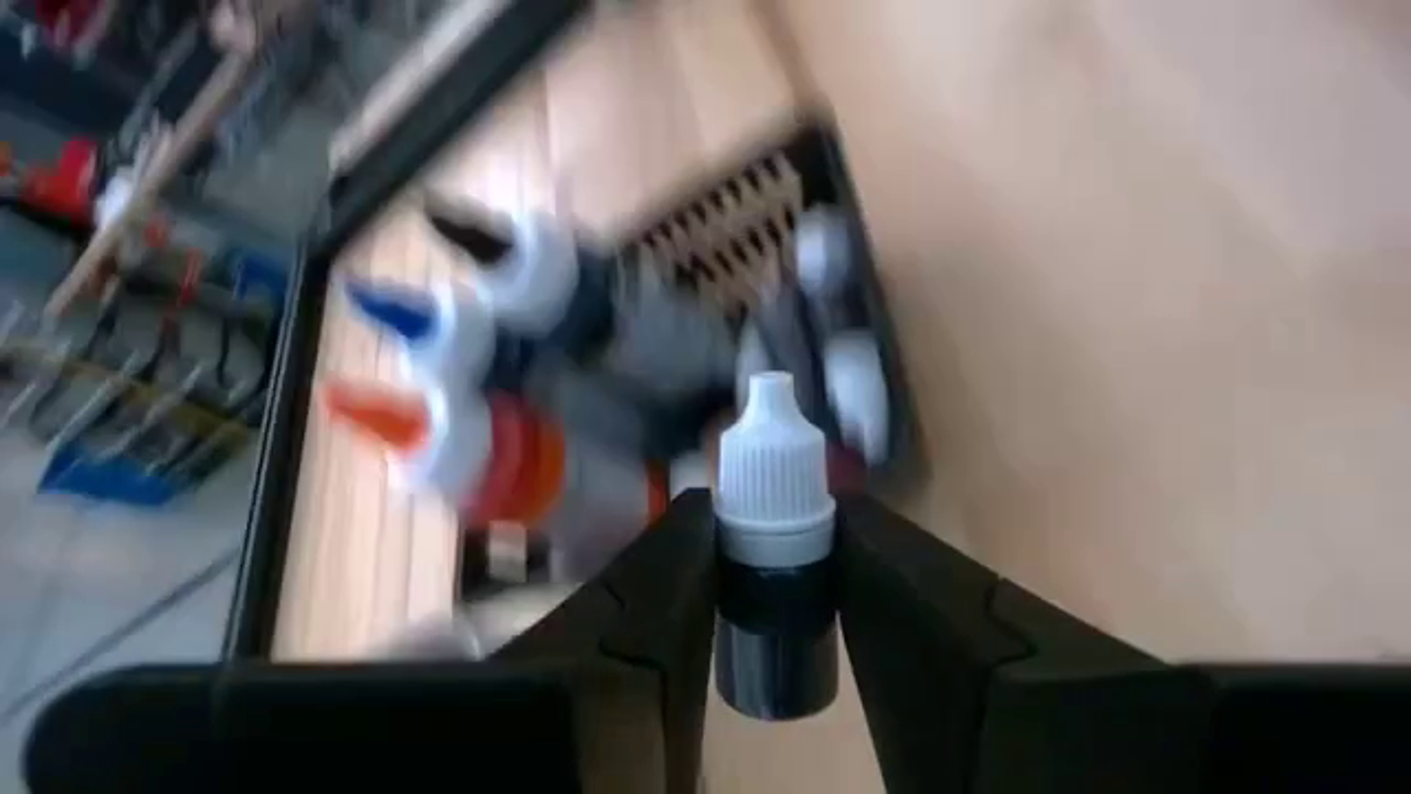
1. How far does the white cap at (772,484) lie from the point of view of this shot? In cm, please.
9.4 cm
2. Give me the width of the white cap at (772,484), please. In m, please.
0.014 m
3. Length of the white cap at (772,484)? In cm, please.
2.6 cm
